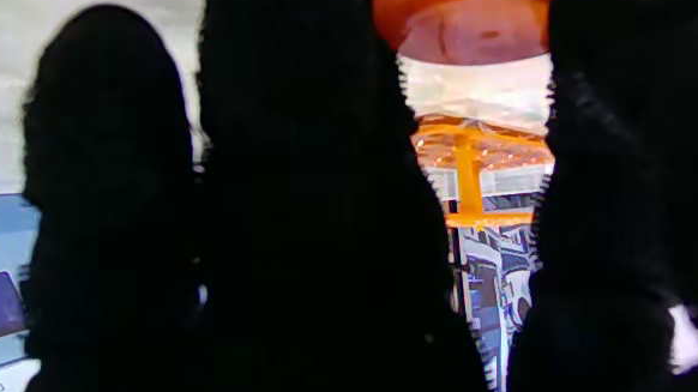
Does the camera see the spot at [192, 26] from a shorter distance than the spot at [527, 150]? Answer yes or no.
yes
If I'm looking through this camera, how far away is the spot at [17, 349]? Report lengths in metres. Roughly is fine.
0.70
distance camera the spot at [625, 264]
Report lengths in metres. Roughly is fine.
0.11
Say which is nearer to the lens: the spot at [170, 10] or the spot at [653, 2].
spot at [653, 2]
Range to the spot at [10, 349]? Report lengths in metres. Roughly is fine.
0.69
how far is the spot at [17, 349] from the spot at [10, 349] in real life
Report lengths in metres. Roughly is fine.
0.01
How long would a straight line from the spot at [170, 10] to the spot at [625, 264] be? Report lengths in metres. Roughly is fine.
0.13
